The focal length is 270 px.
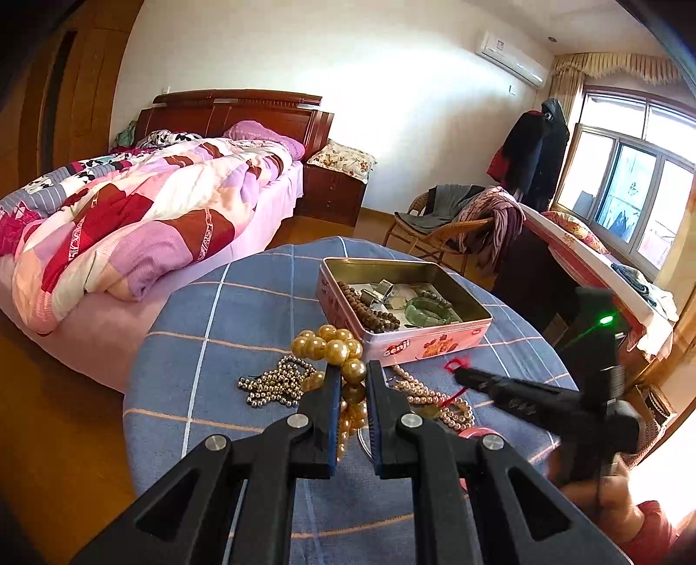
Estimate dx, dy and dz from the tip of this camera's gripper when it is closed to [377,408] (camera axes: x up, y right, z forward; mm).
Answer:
(-2, 9, -47)

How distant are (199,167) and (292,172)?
3.302 ft

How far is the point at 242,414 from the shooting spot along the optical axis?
0.191m

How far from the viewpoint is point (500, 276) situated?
1647 mm

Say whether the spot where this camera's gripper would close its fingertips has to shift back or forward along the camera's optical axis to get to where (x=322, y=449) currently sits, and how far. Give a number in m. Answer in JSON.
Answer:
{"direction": "back", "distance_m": 0.066}

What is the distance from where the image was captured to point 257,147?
146.7 cm

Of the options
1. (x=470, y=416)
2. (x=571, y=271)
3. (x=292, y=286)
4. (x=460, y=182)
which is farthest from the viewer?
(x=460, y=182)

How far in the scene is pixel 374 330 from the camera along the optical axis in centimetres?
29.9

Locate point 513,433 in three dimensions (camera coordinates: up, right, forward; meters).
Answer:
(-0.149, 0.180, 0.229)

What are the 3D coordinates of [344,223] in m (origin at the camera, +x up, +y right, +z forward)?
(0.657, -0.053, 2.245)

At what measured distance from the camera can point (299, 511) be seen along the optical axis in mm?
140

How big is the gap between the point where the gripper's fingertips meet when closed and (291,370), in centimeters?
12.7

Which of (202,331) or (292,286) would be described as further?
(292,286)

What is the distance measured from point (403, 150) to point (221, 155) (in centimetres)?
164.0

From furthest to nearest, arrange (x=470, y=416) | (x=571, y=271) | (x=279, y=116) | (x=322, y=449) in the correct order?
(x=279, y=116), (x=571, y=271), (x=470, y=416), (x=322, y=449)

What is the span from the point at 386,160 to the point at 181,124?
202.4 centimetres

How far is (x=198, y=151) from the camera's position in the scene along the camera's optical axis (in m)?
1.154

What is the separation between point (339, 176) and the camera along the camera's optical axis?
199.7 cm

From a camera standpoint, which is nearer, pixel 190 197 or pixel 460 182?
pixel 190 197

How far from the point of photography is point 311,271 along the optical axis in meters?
0.383

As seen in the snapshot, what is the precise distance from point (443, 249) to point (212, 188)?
105.9 centimetres

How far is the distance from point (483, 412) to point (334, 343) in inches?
9.03

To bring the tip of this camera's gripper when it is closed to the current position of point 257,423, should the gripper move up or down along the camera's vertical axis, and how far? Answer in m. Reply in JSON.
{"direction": "down", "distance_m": 0.065}

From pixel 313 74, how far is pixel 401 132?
99.4 centimetres

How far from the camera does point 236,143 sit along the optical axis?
1523 millimetres

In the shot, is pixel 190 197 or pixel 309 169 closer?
pixel 190 197

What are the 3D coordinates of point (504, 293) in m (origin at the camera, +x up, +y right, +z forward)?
(0.042, 1.038, 1.597)
